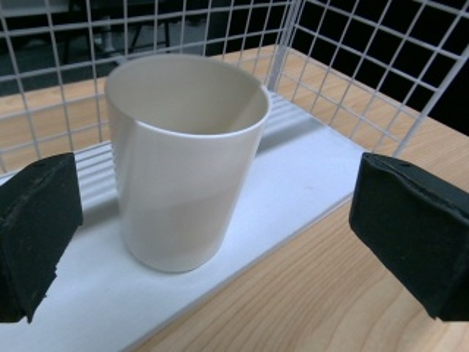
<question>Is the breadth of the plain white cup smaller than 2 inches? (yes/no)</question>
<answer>No.</answer>
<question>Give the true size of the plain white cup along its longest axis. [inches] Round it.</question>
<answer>4 inches.</answer>
